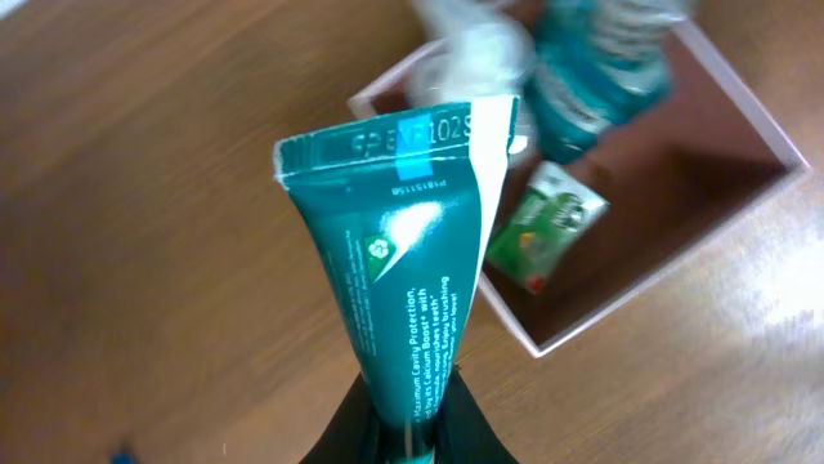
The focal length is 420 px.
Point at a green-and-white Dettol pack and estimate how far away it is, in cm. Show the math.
Pixel: (561, 208)
Edge pixels: (508, 275), (577, 180)
Size in the image = √((577 - 508)² + (275 - 180)²) = 117 px
Actual size ≈ 8.6 cm
Distance from the camera = focal length × actual size / size in the image = 420 × 8.6 / 117 = 30.9 cm
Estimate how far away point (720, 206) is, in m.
0.283
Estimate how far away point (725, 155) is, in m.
0.282
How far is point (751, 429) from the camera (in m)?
0.314
